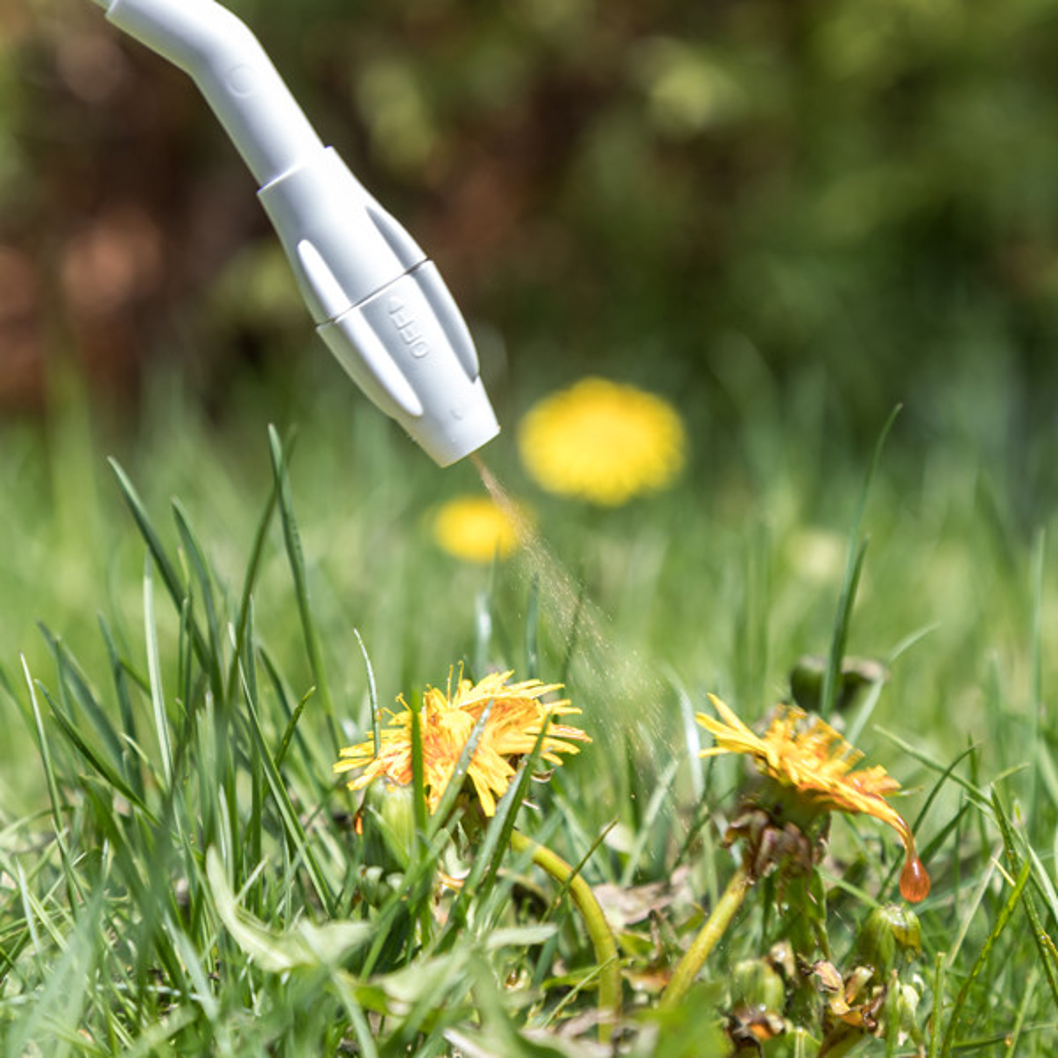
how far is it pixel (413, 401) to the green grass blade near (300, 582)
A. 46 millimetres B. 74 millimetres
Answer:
A. 46 millimetres
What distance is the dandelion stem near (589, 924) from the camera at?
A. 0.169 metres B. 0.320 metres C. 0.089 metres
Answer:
B. 0.320 metres
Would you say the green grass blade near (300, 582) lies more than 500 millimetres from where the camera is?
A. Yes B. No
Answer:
B. No
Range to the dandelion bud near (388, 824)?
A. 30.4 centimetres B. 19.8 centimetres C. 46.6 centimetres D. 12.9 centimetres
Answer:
A. 30.4 centimetres
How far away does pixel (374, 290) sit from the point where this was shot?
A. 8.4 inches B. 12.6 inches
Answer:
B. 12.6 inches
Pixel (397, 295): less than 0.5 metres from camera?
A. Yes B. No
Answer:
A. Yes
